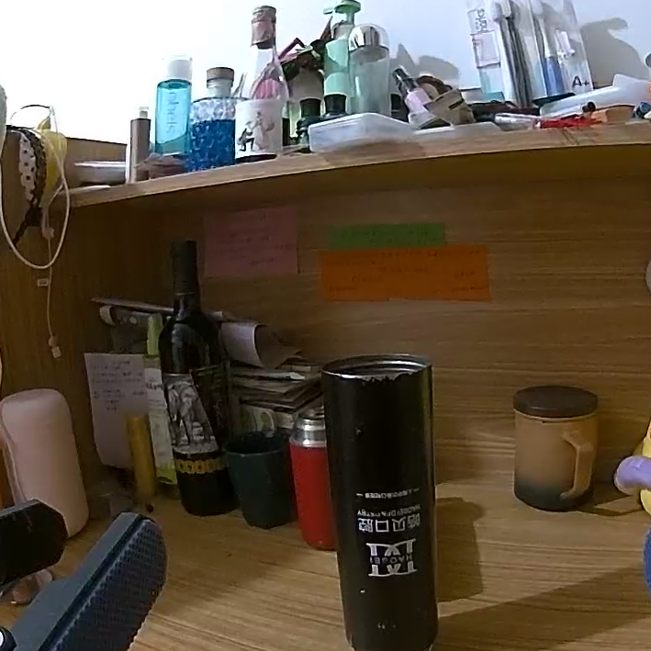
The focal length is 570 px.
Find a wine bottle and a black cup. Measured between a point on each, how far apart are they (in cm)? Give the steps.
Wine bottle: pixel (192, 359), depth ≈ 56.2 cm
Black cup: pixel (258, 458), depth ≈ 53.6 cm
Difference across the image ≈ 12.4 cm
Depth difference = 56.2 − 53.6 = 2.6 cm
Distance = √(difference across the image² + depth difference²) = √(12.4² + 2.6²) = 12.7 cm
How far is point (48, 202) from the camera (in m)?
0.53
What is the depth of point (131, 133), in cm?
53.5
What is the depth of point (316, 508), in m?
0.51
